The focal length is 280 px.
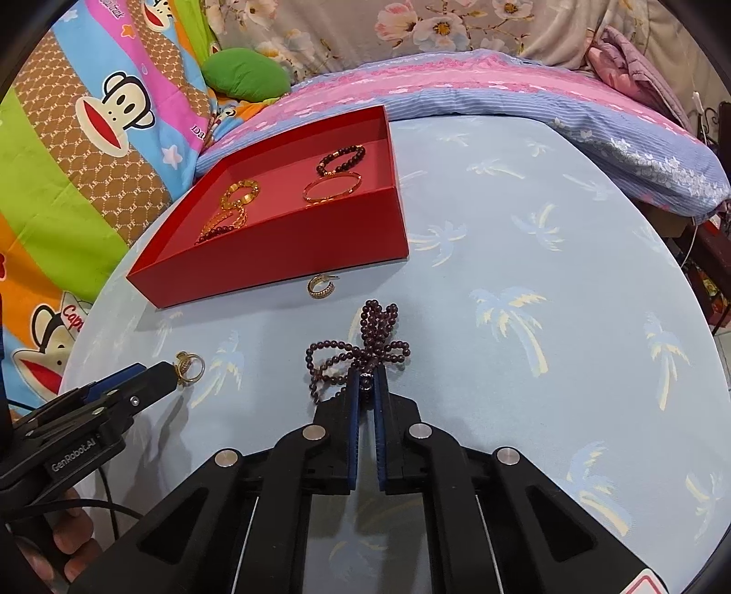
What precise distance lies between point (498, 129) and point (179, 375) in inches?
16.75

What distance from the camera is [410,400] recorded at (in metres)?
0.097

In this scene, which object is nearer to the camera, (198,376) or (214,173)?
(198,376)

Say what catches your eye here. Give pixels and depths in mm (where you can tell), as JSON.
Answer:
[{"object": "pale blue palm-print cloth", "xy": [526, 256], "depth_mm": 153}, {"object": "dark bead strand", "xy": [359, 353]}, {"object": "small gold hoop earring", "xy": [321, 286]}]

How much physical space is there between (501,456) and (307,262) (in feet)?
0.499

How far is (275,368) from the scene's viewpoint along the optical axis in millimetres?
151

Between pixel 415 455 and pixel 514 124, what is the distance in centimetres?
40.9

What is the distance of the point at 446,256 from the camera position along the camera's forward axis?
0.169 meters

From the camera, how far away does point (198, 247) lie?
0.535ft

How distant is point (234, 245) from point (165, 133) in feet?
1.755

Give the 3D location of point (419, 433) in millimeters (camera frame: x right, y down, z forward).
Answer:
(15, 37, 77)

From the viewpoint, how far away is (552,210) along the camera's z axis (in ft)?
0.563

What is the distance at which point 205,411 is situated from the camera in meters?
0.143

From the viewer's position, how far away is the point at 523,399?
0.349 ft

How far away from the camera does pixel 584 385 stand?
0.099 metres

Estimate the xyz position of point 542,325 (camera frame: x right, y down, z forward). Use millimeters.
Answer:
(89, 9, 124)

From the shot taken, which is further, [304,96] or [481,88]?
[304,96]

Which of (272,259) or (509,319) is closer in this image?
(509,319)
